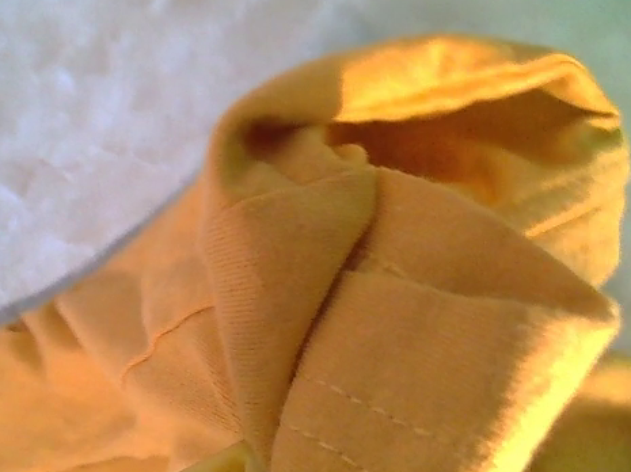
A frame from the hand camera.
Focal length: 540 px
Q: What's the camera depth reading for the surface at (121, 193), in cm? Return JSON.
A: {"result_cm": 28.7}
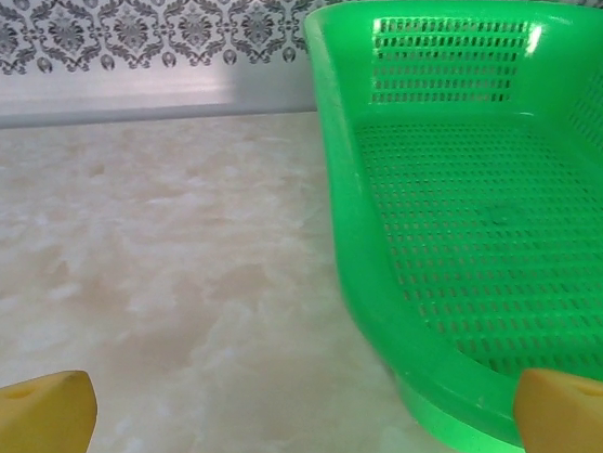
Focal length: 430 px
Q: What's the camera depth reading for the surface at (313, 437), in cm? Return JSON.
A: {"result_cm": 18.5}
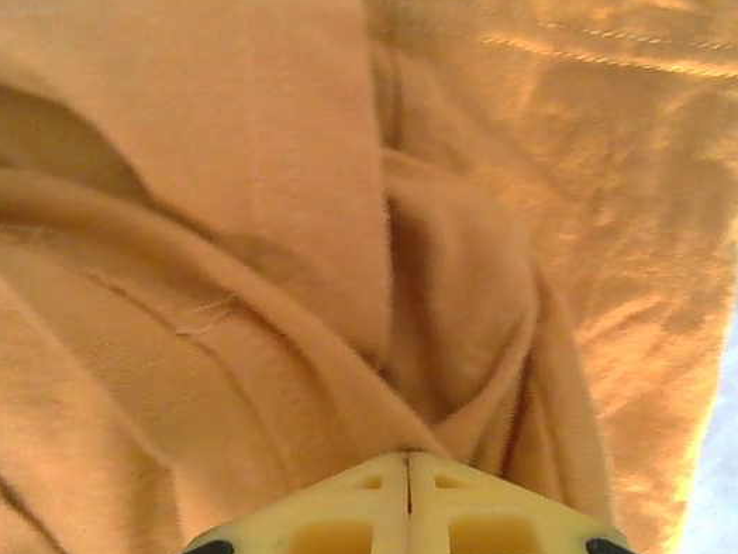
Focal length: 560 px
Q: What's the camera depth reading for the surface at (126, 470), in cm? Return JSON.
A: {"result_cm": 10.4}
